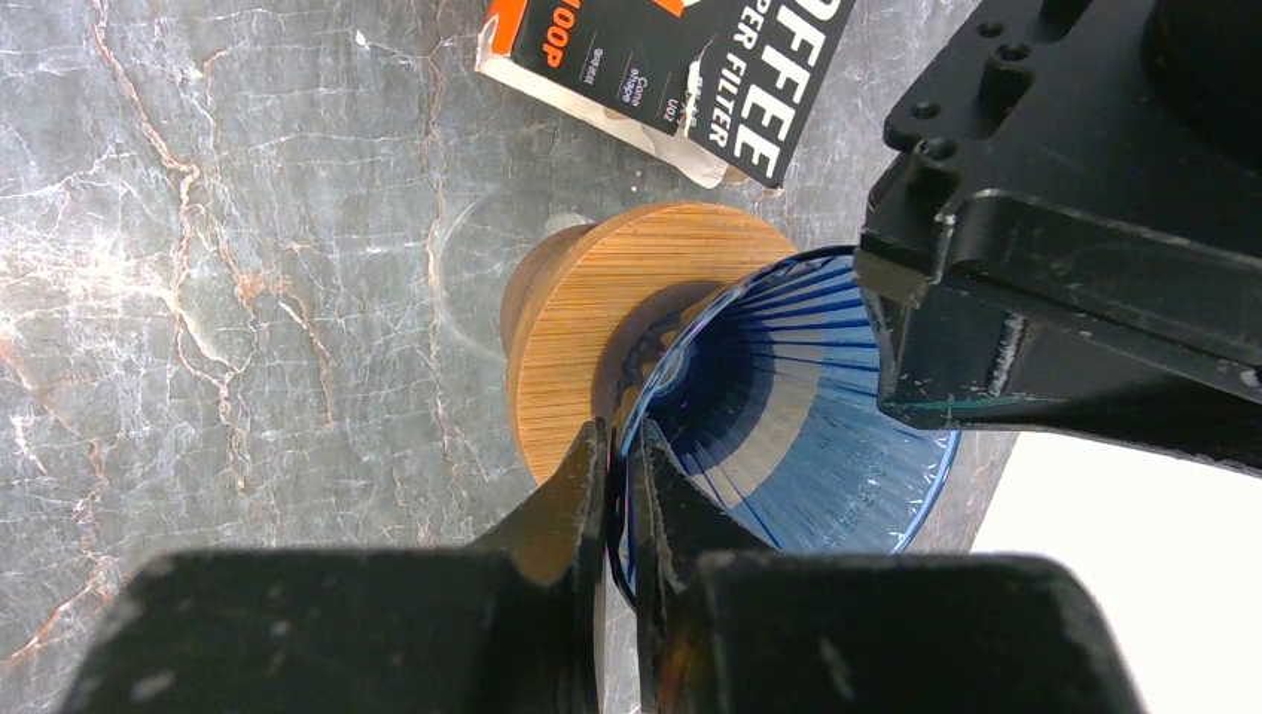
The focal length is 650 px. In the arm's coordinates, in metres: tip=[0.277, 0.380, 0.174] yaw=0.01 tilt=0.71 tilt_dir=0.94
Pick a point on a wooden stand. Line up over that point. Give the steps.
Wooden stand: pixel (606, 275)
Where the gripper would land: (565, 382)
Error right in the image ~ 0.012 m
Error up in the image ~ 0.029 m
Image right, in the arm's axes = (cos(yaw), sin(yaw)) = (cos(0.01), sin(0.01)) = (1.000, 0.010)
Image up, in the arm's axes = (-sin(yaw), cos(yaw)) = (-0.010, 1.000)
Move = error right * image right + error up * image up = 0.012 * (1.000, 0.010) + 0.029 * (-0.010, 1.000) = (0.012, 0.029) m
New position = tip + move = (0.277, 0.380) + (0.012, 0.029) = (0.289, 0.409) m
Distance to move = sqrt(0.012**2 + 0.029**2) = 0.031 m
Already lined up (within 0.02 m)? 0.031 >= 0.02, so no
